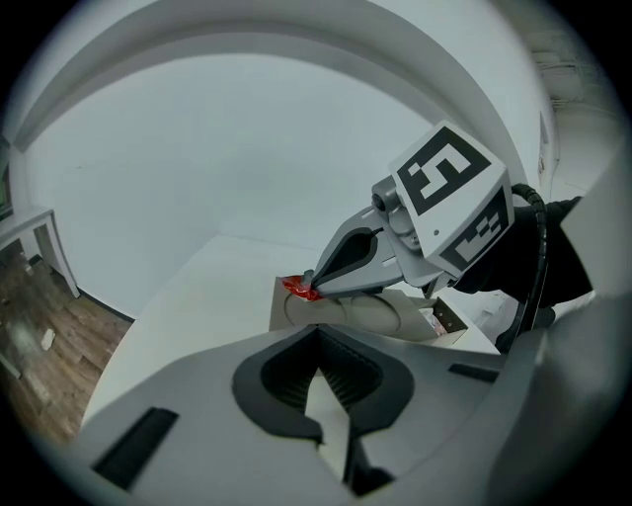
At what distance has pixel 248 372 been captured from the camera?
1.94 inches

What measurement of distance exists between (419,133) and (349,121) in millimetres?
253

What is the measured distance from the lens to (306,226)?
46.1 centimetres

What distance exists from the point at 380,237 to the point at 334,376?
116mm

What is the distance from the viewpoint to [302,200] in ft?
1.384

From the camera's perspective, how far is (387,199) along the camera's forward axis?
0.350ft

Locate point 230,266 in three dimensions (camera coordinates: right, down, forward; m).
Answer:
(-0.193, 0.032, 0.310)

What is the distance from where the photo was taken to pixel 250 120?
301 millimetres

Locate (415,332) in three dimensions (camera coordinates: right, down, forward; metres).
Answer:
(0.139, 0.112, 0.171)

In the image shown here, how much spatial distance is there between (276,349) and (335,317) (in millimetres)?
116

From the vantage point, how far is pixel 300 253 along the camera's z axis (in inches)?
17.74

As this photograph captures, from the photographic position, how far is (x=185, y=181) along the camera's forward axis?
1.105ft

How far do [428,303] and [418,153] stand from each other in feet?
1.165

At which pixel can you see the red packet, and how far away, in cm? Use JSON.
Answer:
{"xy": [297, 288], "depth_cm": 15.7}

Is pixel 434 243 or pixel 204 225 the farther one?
pixel 204 225

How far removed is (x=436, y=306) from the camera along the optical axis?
0.980ft

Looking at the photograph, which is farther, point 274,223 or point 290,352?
point 274,223

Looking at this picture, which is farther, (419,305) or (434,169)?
(419,305)
